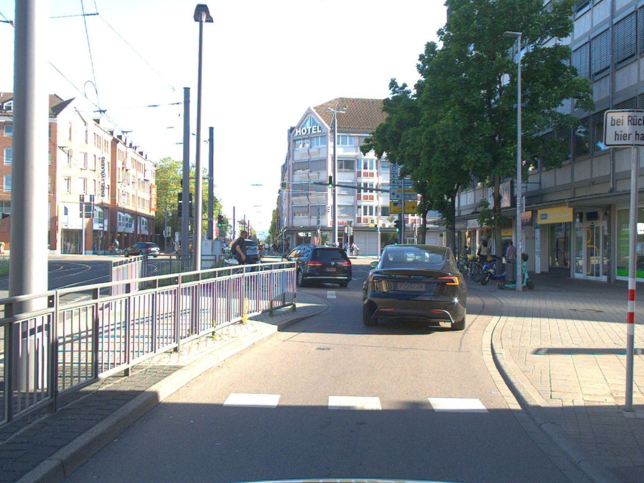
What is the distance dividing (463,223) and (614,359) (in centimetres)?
3311

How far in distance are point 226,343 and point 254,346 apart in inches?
19.1

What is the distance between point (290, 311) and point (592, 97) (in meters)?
20.4

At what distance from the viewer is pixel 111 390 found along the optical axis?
615 cm

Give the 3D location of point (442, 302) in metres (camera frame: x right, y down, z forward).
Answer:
(1.97, 0.95, 10.65)

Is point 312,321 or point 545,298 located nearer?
point 312,321

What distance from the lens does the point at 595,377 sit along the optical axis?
750 cm

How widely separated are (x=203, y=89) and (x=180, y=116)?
1551 cm

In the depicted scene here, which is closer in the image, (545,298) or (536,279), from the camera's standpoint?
(545,298)

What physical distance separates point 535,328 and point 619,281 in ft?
52.1

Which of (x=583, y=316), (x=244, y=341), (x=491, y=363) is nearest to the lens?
(x=491, y=363)

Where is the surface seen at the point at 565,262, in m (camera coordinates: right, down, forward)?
(12.41, 1.03, 33.17)

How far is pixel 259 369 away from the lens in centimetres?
783

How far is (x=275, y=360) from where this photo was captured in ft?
27.8

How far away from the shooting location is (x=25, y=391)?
4804 mm

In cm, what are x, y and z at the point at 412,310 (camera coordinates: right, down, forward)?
(149, 108, 1065)

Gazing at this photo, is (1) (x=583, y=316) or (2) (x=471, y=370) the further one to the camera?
(1) (x=583, y=316)

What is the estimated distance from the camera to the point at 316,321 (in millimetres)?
12192

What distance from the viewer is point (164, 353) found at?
307 inches

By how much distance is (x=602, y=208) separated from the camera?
27.1 m

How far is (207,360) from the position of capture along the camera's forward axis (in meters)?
7.76

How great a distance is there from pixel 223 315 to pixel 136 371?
279 cm

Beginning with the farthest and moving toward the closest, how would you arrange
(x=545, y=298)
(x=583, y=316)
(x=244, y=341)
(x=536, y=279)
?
(x=536, y=279)
(x=545, y=298)
(x=583, y=316)
(x=244, y=341)
